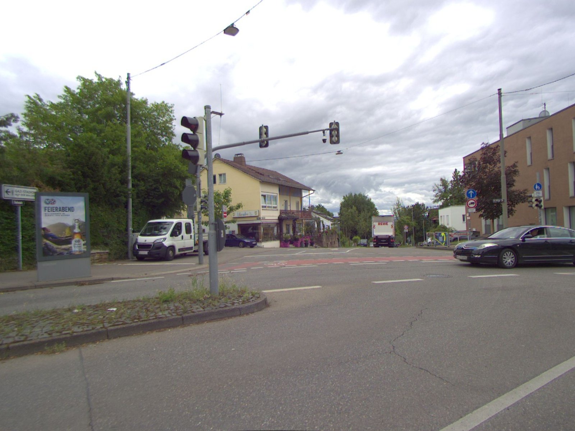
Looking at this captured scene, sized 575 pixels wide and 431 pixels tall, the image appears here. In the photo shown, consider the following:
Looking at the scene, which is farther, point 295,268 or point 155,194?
point 155,194

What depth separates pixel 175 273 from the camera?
11.3 meters

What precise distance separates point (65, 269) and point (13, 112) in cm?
773

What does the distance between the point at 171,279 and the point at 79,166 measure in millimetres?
10125

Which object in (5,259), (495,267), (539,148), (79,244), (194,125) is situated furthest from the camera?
(539,148)

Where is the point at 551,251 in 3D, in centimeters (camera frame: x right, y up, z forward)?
(918, -122, 1255)

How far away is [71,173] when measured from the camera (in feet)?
53.8

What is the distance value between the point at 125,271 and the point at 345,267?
755 centimetres

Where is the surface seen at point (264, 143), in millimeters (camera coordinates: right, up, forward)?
(-1065, 3198, 16301)

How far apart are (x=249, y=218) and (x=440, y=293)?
3280 centimetres

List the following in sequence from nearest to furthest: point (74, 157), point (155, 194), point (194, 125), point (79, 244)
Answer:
point (194, 125)
point (79, 244)
point (74, 157)
point (155, 194)

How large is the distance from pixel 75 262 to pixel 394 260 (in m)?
11.5

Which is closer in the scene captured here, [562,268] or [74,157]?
[562,268]

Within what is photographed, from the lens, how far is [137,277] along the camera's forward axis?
10469 mm

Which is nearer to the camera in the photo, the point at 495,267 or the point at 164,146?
the point at 495,267

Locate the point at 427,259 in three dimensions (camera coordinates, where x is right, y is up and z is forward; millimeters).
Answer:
(5709, -1709, 14609)

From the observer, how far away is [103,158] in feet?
58.6

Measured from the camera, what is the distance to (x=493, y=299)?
6849 millimetres

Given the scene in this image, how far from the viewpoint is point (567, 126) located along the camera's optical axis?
2732 cm

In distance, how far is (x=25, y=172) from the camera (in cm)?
1384

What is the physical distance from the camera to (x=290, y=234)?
45.9 meters

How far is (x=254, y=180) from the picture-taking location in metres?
38.9

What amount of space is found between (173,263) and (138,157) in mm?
10013
